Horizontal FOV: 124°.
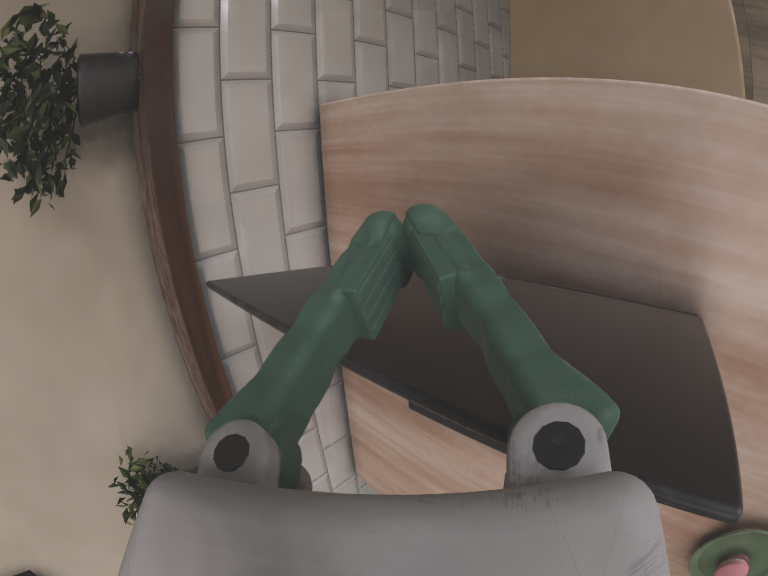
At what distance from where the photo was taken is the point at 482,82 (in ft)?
0.927

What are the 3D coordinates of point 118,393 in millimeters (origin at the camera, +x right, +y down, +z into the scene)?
(-469, 186, 484)

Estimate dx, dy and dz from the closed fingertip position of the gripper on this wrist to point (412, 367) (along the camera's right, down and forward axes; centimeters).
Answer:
(0.1, 4.8, -0.5)

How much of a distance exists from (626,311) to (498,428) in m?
0.184

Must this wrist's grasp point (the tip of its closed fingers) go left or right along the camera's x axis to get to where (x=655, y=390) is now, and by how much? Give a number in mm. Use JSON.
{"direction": "right", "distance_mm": 92}

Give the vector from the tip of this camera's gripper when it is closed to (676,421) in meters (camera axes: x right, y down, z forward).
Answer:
(0.084, 0.062, -0.053)

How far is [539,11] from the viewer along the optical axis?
43.2 cm

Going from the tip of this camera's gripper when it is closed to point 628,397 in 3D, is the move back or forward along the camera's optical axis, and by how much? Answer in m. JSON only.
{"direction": "back", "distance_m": 0.034}

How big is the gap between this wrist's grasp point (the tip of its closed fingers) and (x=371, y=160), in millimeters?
315

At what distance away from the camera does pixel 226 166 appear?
40.2 centimetres

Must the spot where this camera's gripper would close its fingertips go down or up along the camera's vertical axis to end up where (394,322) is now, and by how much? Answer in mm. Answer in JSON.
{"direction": "down", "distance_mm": 37}

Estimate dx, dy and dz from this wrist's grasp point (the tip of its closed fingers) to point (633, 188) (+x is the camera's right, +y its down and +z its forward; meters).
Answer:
(0.185, -0.059, 0.088)

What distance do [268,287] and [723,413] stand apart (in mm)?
270

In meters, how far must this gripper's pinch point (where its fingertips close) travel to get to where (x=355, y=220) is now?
0.350

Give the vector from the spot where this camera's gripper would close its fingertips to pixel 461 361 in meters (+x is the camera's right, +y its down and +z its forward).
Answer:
(0.021, 0.048, 0.001)

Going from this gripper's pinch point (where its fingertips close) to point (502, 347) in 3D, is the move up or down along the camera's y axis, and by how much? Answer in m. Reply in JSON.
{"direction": "down", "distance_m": 0.032}

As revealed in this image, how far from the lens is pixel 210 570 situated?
35 millimetres

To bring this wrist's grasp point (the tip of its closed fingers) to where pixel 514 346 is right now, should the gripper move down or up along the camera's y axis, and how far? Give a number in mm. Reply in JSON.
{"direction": "down", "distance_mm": 31}

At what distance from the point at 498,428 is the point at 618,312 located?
0.175 m

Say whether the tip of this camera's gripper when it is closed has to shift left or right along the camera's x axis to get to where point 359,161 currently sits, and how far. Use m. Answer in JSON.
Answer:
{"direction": "left", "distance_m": 0.041}
